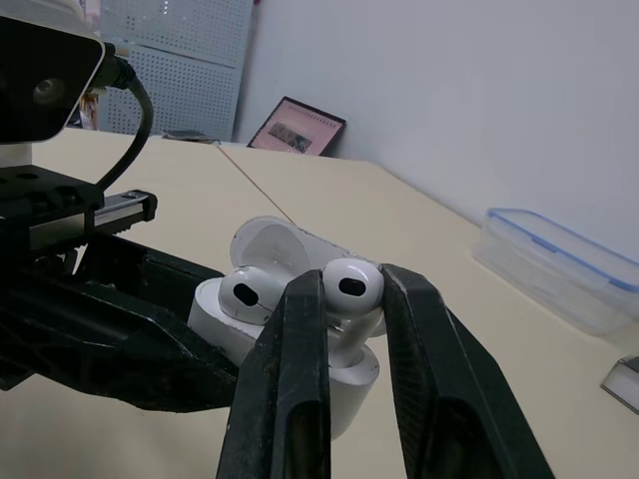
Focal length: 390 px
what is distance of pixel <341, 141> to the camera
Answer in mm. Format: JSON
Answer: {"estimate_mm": 1010}
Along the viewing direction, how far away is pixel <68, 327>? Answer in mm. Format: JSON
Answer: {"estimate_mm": 91}
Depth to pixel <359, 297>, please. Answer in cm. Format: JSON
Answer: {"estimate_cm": 9}
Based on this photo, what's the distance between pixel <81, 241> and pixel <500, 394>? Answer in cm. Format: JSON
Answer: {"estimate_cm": 13}
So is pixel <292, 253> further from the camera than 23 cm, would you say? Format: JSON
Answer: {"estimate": false}
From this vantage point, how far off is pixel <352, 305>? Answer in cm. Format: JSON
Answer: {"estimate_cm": 9}
